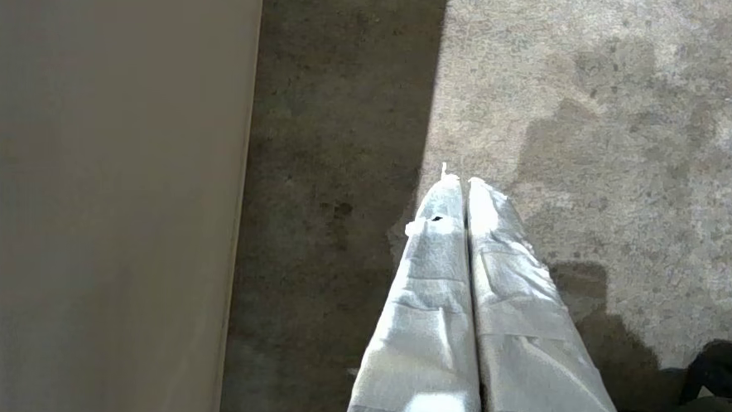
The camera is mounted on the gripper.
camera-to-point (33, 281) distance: 153 mm
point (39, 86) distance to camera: 146 mm
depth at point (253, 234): 557 mm
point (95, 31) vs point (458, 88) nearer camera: point (95, 31)
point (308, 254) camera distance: 556 mm
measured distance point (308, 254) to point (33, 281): 405 mm
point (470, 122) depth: 524 mm
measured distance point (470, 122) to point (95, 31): 402 mm
